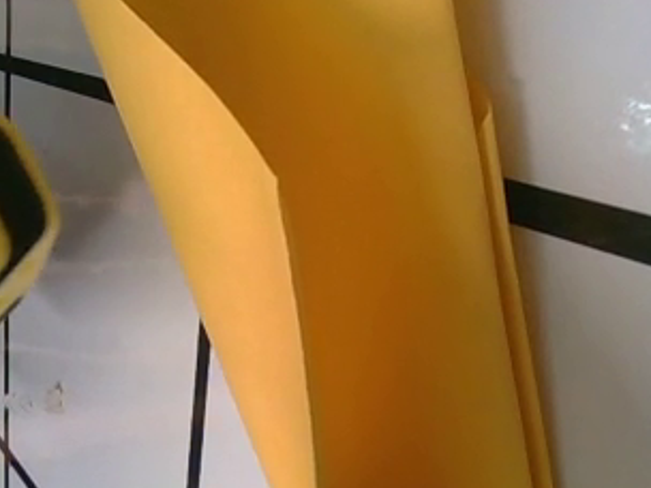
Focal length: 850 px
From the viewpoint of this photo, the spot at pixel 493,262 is 79 mm away.
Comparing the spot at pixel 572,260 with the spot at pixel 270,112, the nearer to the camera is the spot at pixel 572,260.
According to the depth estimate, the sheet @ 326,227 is 92 mm from the camera.
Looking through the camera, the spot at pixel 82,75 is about 164 mm away.
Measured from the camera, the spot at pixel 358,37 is 88 mm away.
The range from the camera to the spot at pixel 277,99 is 96 mm.
